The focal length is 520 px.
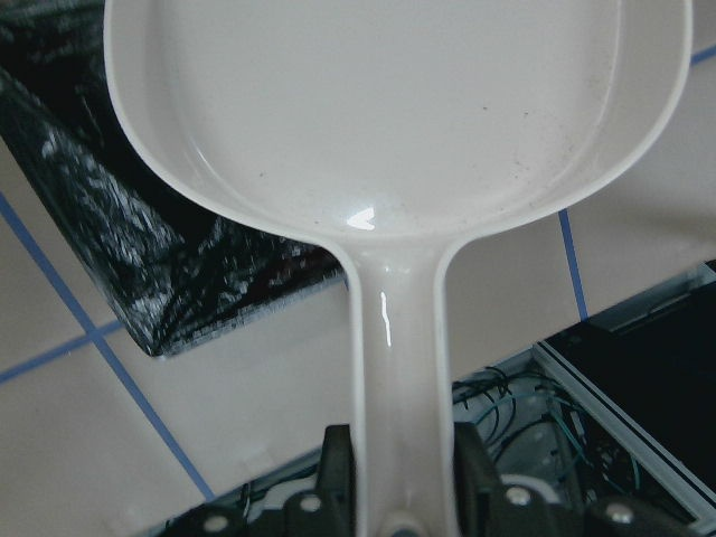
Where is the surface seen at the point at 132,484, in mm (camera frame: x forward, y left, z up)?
(539, 236, -225)

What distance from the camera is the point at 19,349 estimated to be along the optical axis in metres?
0.472

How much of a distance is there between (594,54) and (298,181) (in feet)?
0.458

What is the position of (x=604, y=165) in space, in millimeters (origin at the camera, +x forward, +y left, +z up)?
(202, -95, 40)

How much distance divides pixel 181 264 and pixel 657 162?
49.8cm

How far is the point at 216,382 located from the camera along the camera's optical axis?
0.526 meters

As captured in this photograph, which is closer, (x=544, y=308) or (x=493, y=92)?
(x=493, y=92)

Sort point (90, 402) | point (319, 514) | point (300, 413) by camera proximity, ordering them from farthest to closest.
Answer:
point (300, 413) → point (90, 402) → point (319, 514)

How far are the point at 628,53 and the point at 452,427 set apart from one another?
0.174 metres

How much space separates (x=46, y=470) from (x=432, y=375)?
51.3 centimetres

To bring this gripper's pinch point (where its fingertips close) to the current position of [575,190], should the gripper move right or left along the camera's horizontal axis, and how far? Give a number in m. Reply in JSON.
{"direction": "right", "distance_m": 0.066}

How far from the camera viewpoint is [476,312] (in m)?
0.569

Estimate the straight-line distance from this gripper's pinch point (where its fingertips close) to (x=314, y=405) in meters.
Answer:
0.413

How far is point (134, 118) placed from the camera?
191mm

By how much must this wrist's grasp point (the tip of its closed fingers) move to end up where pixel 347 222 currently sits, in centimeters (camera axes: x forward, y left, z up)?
(6.2, 1.7, 7.7)

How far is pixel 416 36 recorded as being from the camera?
0.227m

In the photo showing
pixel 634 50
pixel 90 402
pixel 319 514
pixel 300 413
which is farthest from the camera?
pixel 300 413

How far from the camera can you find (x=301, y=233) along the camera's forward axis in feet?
0.613

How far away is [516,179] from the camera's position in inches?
8.75

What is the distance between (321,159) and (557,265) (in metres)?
0.420

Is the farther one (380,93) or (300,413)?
(300,413)

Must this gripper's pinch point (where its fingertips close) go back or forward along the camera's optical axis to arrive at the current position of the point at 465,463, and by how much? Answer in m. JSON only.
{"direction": "back", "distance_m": 0.027}

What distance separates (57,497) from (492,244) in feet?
1.692

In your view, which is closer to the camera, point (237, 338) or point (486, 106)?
point (486, 106)

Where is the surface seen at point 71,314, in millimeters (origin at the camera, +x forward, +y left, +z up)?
(472, 263, -42)

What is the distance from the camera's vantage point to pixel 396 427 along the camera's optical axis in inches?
6.18

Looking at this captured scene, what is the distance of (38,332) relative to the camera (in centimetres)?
47.1
